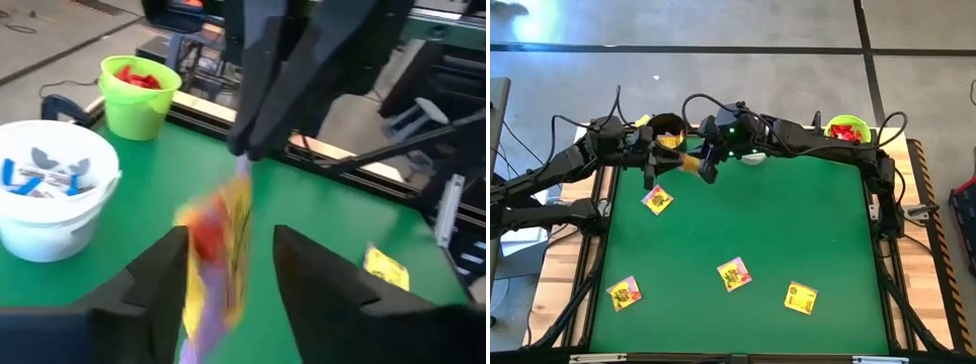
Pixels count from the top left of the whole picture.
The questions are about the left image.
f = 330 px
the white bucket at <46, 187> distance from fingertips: 34.8 centimetres
